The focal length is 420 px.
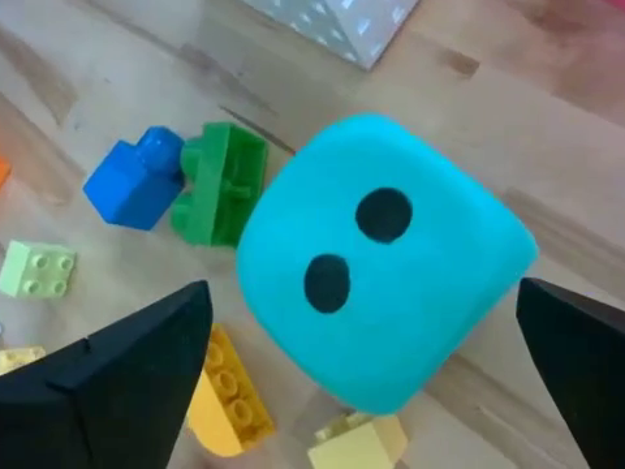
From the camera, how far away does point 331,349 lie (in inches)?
5.13

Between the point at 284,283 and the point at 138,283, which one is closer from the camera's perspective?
the point at 284,283

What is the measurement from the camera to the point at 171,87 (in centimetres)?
28.0

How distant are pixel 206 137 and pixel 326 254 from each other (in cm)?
11.9

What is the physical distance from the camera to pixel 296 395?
218mm

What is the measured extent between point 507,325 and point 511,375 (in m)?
0.022

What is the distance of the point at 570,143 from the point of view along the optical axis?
180 millimetres

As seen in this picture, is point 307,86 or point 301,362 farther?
point 307,86

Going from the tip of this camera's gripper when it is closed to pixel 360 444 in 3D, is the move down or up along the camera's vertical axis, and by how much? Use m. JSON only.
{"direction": "down", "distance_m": 0.066}

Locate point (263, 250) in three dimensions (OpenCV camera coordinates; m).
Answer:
(-0.016, 0.005, 0.144)

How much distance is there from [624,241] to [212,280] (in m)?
0.203

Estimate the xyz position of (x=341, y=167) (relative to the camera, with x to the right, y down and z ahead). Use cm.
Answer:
(1.0, -2.1, 13.6)

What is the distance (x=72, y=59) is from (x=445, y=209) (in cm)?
32.2

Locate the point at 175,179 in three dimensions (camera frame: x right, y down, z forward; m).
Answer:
(-0.081, -0.033, 0.256)

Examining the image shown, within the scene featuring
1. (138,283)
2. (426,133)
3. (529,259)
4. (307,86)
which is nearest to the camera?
(529,259)

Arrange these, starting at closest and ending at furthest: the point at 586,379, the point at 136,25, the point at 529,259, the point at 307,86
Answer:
the point at 586,379 < the point at 529,259 < the point at 307,86 < the point at 136,25

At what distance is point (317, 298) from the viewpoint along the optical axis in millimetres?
134

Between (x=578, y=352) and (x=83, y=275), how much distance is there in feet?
0.957

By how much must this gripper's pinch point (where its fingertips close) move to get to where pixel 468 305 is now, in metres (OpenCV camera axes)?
(0.027, 0.002, 0.008)

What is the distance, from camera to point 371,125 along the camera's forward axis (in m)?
0.135

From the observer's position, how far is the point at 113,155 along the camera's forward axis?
9.75 inches

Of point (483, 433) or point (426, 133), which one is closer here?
point (483, 433)

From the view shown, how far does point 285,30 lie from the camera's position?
0.249 metres

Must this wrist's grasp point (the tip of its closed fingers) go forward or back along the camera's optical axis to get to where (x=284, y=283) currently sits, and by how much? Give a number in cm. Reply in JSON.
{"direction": "forward", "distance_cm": 3.1}

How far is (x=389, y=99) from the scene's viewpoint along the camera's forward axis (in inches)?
8.54

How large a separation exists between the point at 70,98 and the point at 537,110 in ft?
1.021

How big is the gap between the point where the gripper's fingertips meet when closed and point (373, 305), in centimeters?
1.8
